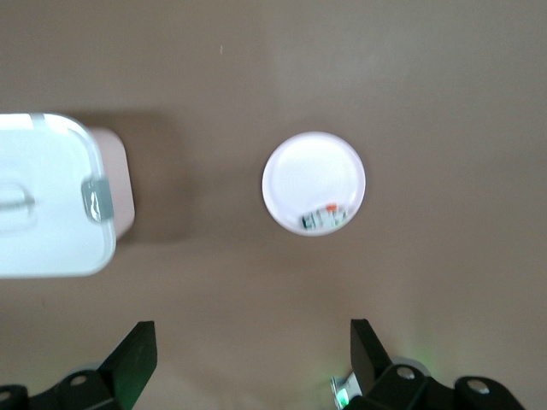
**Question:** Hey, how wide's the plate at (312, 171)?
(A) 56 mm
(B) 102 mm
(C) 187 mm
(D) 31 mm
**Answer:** C

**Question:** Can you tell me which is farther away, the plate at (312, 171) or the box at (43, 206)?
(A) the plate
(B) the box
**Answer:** A

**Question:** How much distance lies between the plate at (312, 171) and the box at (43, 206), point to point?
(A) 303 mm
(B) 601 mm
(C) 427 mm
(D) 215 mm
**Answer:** C

